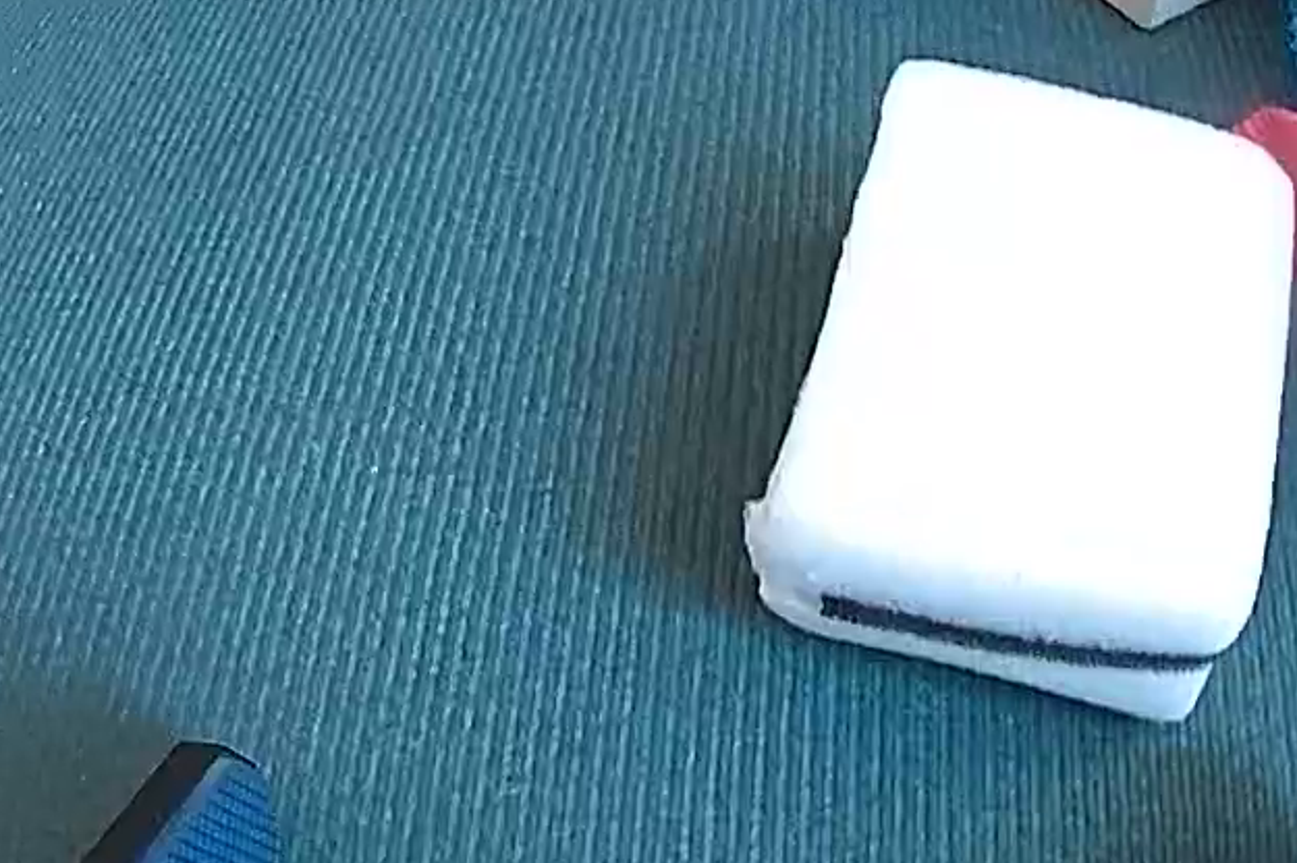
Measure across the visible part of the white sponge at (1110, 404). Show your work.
Actual size ≈ 4.3 cm
Edge pixels: (822, 329), (1274, 447)
Apparent size = √((1274 − 822)² + (447 − 329)²) = 467 px
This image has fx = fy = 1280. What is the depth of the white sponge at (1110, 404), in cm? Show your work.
Depth = focal length × actual size ÷ apparent size = 1280 × 4.3 ÷ 467 = 11.8 cm
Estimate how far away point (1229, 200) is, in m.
0.124
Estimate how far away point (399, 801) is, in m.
0.118
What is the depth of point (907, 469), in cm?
10.9
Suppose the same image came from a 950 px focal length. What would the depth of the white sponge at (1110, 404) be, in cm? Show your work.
Depth = focal length × actual size ÷ apparent size = 950 × 4.3 ÷ 467 = 8.7 cm
